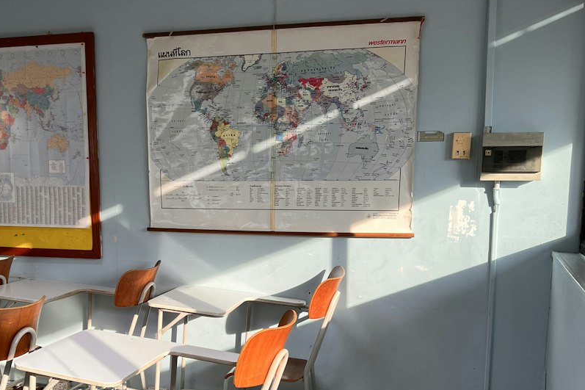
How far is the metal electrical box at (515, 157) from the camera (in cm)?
346.1
